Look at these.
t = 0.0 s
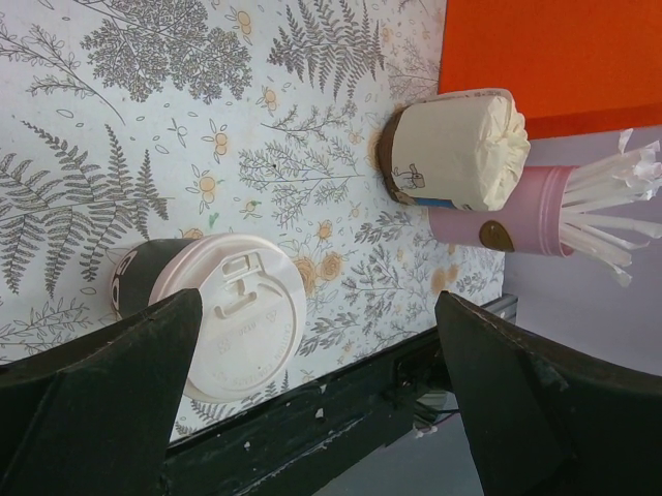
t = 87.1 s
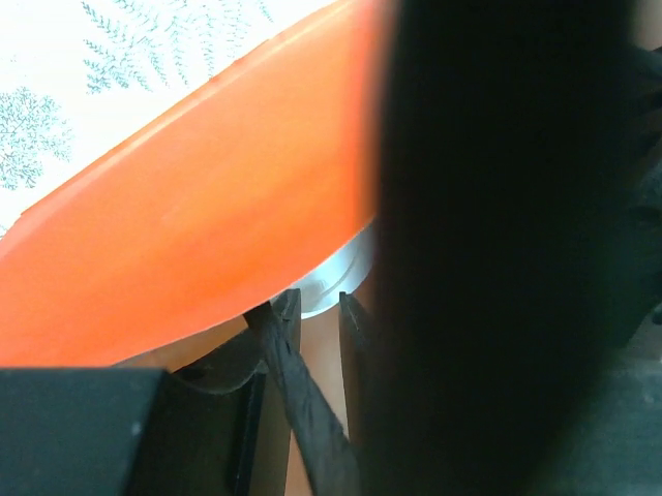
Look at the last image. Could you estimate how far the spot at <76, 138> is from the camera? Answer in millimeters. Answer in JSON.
{"result_mm": 261}
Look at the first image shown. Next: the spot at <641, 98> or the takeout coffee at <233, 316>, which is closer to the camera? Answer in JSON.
{"result": "takeout coffee at <233, 316>"}
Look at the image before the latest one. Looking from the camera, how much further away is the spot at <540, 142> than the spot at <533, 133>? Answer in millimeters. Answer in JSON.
{"result_mm": 240}
